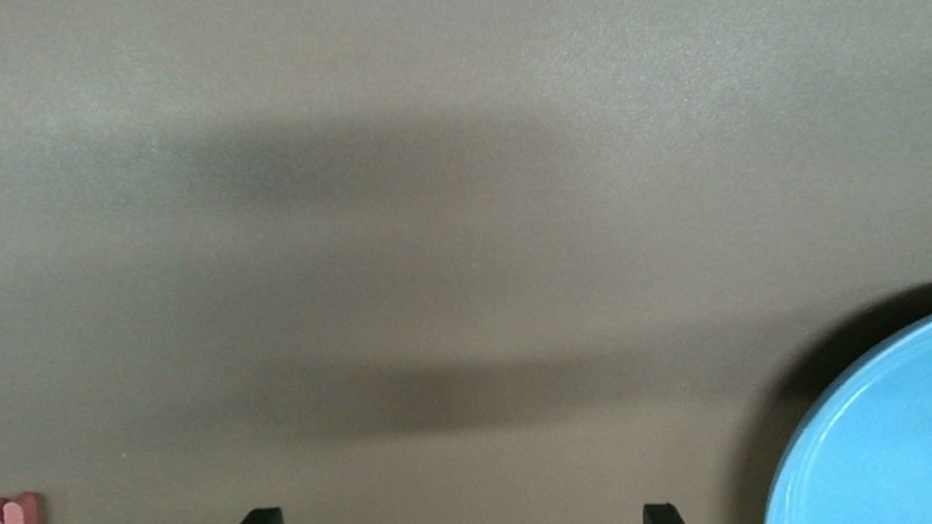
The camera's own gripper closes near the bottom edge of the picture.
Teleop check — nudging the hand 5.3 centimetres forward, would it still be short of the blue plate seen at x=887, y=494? yes
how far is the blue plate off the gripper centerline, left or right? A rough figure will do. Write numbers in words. right: seventeen centimetres
